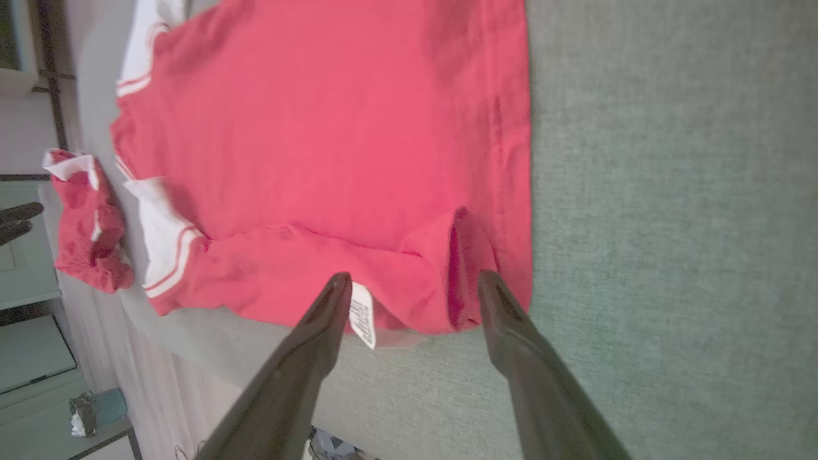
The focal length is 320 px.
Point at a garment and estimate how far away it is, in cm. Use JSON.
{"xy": [92, 224], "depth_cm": 38.8}
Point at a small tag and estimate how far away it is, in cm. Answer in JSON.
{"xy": [362, 308], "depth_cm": 15.5}
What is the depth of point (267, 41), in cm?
19.9
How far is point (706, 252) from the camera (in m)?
0.112
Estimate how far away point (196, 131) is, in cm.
26.1
